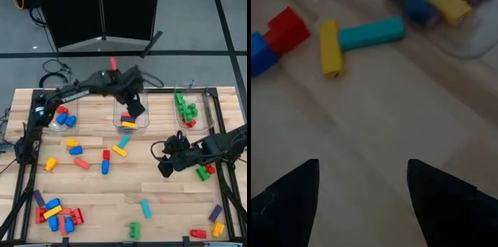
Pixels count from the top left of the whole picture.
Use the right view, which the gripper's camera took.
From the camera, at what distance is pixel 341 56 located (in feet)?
0.947

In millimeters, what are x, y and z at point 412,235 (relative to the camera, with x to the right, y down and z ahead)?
(34, 102, 226)

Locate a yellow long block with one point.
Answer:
[329, 48]

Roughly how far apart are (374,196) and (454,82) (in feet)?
0.483

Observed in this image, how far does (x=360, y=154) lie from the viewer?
0.256 metres

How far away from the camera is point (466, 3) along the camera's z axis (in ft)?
0.942

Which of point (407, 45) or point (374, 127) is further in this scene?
point (407, 45)

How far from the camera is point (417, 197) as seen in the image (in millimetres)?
97

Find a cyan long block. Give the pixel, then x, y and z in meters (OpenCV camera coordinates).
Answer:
(371, 33), at (-0.004, -0.106, 0.288)

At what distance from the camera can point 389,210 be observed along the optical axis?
0.771 ft

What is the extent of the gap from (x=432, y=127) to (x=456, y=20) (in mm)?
125

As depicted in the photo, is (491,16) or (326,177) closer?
(326,177)

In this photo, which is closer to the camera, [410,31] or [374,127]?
[374,127]

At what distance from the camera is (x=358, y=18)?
316 mm

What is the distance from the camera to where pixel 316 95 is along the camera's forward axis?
286mm

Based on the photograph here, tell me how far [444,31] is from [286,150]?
0.228 metres

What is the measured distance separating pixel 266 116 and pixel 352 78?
0.115 meters

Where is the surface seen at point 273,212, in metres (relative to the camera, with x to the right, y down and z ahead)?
(-0.025, 0.022, 0.057)

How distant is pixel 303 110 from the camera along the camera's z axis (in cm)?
28.1
